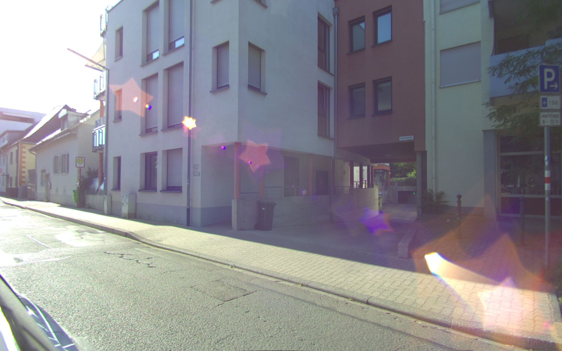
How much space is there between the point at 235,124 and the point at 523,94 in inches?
298

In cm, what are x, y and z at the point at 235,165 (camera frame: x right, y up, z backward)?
(-157, 34, -1103)

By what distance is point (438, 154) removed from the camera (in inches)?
429

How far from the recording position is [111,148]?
14.3m

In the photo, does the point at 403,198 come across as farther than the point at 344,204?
Yes

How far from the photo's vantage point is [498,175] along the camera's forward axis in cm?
914

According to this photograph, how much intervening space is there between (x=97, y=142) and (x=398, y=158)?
1609 cm

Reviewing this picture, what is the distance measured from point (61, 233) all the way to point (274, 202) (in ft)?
26.3

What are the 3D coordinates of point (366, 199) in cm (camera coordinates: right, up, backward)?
(553, -150, -1789)

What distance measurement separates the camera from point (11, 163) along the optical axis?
3667 cm

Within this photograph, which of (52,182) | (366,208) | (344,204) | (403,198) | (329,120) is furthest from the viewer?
(403,198)

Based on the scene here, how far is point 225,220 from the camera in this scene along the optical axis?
34.8ft

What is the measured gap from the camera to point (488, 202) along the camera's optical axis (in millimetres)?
9131

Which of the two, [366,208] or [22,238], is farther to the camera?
[366,208]

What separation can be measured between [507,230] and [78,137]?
22.0 meters

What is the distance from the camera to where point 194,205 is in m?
9.93

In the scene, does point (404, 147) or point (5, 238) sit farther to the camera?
point (404, 147)

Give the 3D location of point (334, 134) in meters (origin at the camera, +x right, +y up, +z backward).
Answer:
(2.72, 1.83, -13.65)

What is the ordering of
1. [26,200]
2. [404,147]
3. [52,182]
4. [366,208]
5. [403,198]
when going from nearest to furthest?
[404,147]
[366,208]
[52,182]
[26,200]
[403,198]

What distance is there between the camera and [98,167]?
1648cm

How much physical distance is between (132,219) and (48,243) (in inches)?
151

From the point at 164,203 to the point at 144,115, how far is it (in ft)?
13.7

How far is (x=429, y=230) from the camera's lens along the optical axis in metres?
8.60
